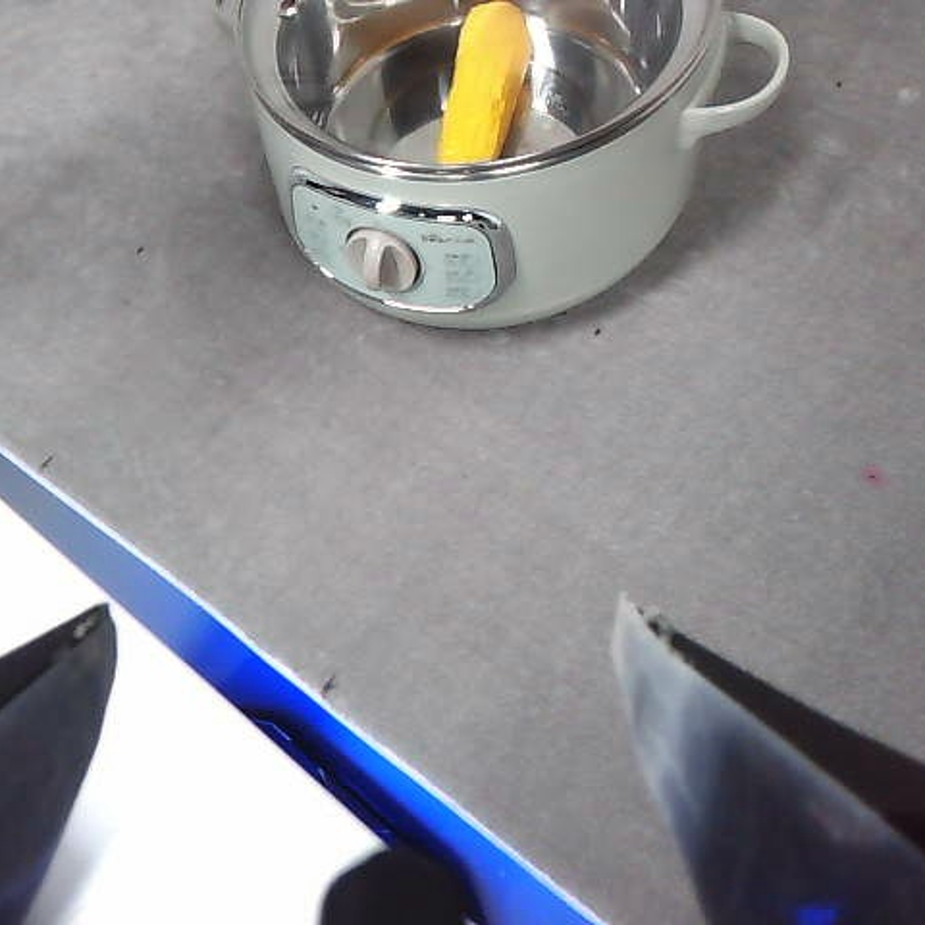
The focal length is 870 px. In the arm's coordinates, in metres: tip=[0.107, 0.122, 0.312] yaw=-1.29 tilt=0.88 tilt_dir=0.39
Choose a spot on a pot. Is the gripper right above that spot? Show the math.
Pot: at (502, 241)
Going straight down, the gripper lands at: (460, 851)
Offset right in the image ~ 0.030 m
Offset up in the image ~ 0.257 m
Image right, in the arm's axes = (cos(yaw), sin(yaw)) = (cos(-1.29), sin(-1.29)) = (0.277, -0.961)
Image up, in the arm's axes = (-sin(yaw), cos(yaw)) = (0.961, 0.277)
Move = offset right * image right + offset up * image up = 0.030 * (0.277, -0.961) + 0.257 * (0.961, 0.277) = (0.255, 0.042) m
New position = tip + move = (0.107, 0.122) + (0.255, 0.042) = (0.362, 0.164) m
Distance to move = sqrt(0.255**2 + 0.042**2) = 0.258 m
Lined up (within 0.02 m)? 0.258 >= 0.02, so no
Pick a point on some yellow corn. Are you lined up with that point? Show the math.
Yellow corn: at (492, 52)
Going straight down, the gripper lands at: (460, 851)
Offset right in the image ~ 0.032 m
Offset up in the image ~ 0.397 m
Image right, in the arm's axes = (cos(yaw), sin(yaw)) = (cos(-1.29), sin(-1.29)) = (0.277, -0.961)
Image up, in the arm's axes = (-sin(yaw), cos(yaw)) = (0.961, 0.277)
Move = offset right * image right + offset up * image up = 0.032 * (0.277, -0.961) + 0.397 * (0.961, 0.277) = (0.390, 0.079) m
New position = tip + move = (0.107, 0.122) + (0.390, 0.079) = (0.497, 0.201) m
Distance to move = sqrt(0.390**2 + 0.079**2) = 0.398 m
Lined up (within 0.02 m)? 0.398 >= 0.02, so no
